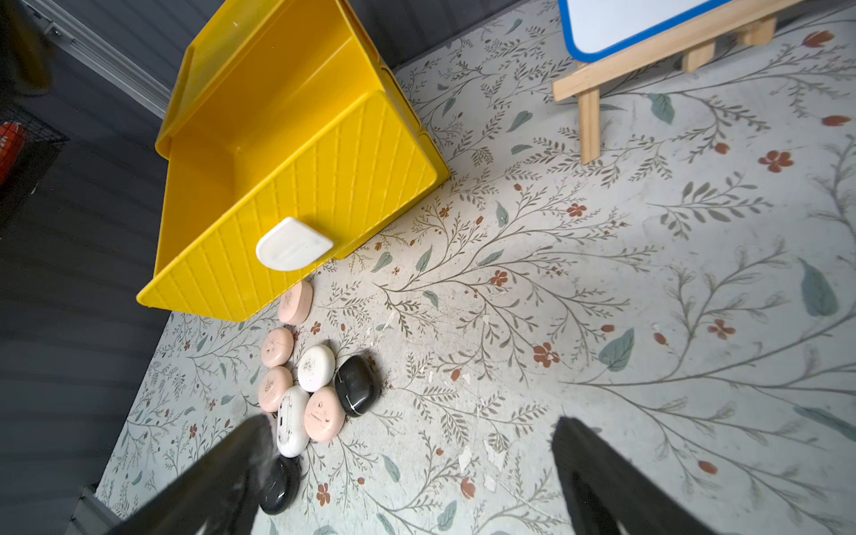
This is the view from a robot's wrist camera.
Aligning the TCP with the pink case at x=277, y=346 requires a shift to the left.
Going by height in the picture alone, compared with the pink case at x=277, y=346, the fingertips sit lower.
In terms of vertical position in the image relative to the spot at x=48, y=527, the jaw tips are further up.
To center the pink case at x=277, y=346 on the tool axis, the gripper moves 18.3 cm left and 18.3 cm down.
